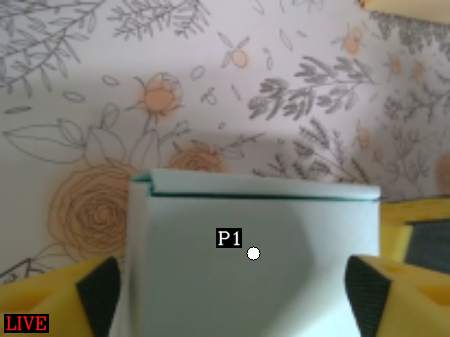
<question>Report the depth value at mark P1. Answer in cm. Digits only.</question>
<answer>8.9</answer>
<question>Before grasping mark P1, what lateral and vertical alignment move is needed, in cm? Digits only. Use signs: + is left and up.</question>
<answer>-0.7, +0.8</answer>
